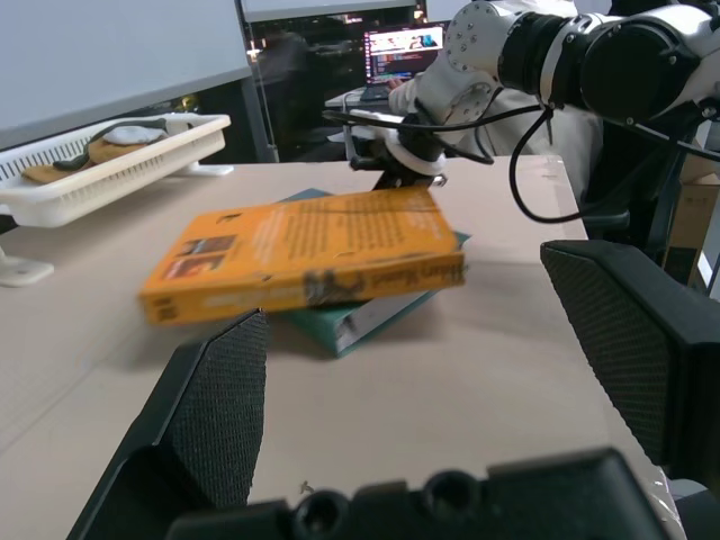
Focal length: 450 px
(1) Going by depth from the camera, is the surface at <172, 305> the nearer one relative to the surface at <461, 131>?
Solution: Yes
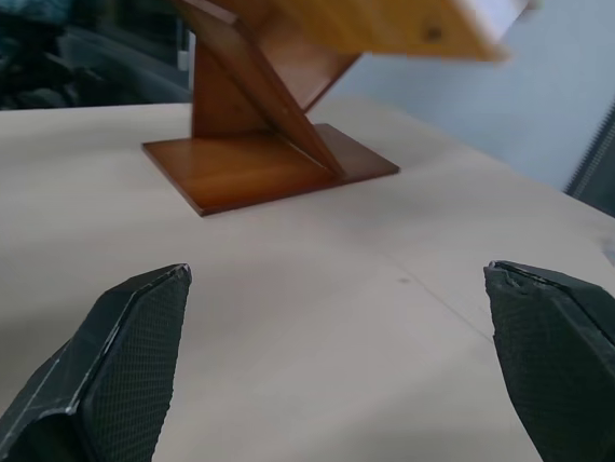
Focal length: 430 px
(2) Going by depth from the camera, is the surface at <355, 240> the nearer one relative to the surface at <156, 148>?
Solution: Yes
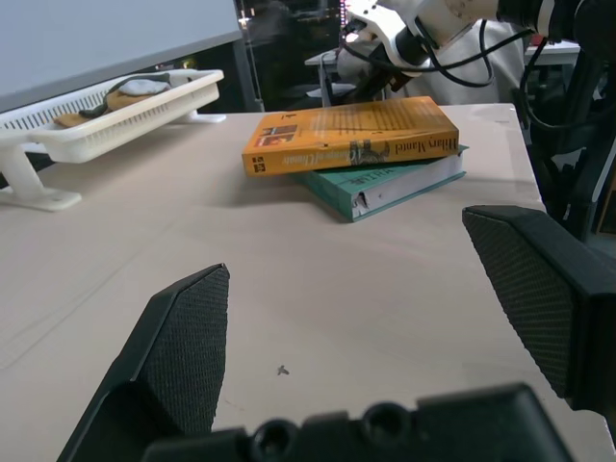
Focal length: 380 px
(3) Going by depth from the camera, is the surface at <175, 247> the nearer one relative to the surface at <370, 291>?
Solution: No
